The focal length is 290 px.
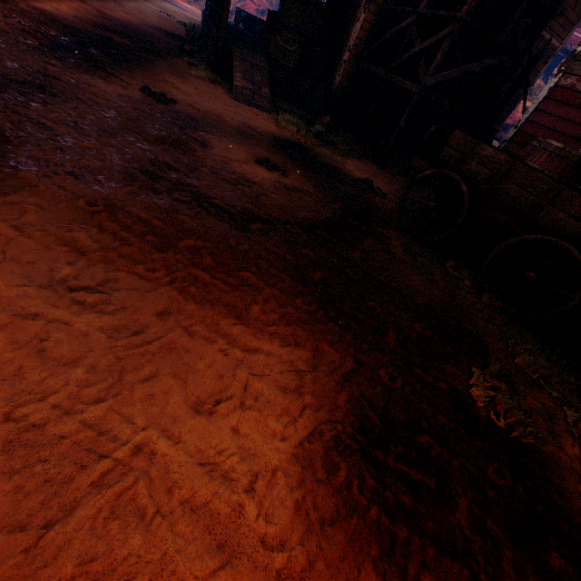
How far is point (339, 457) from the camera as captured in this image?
1.84 metres

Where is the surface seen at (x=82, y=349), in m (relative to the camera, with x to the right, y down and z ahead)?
(-1.25, 0.35, 1.74)

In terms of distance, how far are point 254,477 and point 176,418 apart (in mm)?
543

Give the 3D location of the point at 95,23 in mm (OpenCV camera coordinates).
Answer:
(-5755, -7902, 8586)

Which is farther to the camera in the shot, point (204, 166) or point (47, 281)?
point (204, 166)

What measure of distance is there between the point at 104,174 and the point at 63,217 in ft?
3.01

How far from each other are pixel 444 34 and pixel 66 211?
27.7 feet

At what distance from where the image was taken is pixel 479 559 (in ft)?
5.55

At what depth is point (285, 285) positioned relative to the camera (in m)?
2.88

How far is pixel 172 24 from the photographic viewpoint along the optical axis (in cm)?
1484

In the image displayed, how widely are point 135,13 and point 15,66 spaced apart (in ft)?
42.5

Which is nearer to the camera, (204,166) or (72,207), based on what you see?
(72,207)

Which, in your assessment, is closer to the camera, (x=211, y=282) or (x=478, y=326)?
(x=211, y=282)

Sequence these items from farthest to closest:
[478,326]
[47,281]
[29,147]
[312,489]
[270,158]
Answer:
1. [270,158]
2. [478,326]
3. [29,147]
4. [47,281]
5. [312,489]

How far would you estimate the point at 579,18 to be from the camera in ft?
33.9

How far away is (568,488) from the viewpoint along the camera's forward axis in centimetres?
231

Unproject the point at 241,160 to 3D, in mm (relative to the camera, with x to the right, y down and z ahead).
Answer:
(-832, -2191, 4887)

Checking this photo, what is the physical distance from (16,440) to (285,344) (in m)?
1.61

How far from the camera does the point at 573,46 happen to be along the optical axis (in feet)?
95.7

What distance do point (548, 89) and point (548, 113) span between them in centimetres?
49

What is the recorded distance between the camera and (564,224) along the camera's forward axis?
3748mm

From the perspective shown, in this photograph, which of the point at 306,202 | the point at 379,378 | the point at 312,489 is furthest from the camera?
the point at 306,202

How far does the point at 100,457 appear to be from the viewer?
55.8 inches
